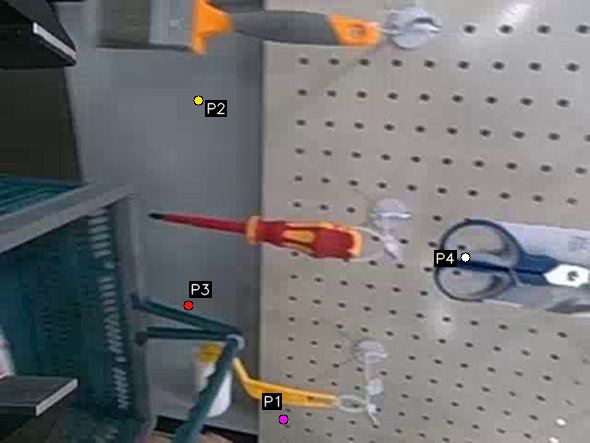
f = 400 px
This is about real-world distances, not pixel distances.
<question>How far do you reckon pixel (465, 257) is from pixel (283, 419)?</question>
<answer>Around 35.8 cm, point to point.</answer>
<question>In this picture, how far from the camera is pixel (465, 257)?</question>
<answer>Roughly 32.8 cm.</answer>
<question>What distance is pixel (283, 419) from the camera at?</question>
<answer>Its depth is about 54.2 cm.</answer>
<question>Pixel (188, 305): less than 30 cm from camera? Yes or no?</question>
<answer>No</answer>
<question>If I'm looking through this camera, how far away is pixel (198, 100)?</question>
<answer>The camera is 45.3 cm from pixel (198, 100).</answer>
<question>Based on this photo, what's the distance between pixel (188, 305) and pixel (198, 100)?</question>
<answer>roughly 27.8 cm</answer>
